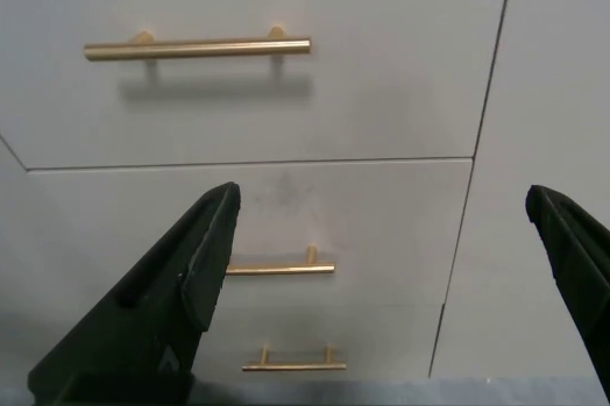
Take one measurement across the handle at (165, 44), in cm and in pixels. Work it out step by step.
Physical size: about 15.8 cm
Endpoints: (84, 47), (309, 39)
Size in the image = sqrt((309 - 84)^2 + (47 - 39)^2) = 225 px
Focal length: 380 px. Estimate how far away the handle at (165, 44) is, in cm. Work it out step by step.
Depth = focal length * physical size / size in the image = 380 * 15.8 / 225 = 26.7 cm
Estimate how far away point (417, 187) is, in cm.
37.5
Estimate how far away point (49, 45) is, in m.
0.28
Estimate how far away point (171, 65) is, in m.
0.30
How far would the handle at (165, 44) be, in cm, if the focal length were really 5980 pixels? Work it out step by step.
Depth = focal length * physical size / size in the image = 5980 * 15.8 / 225 = 419.9 cm
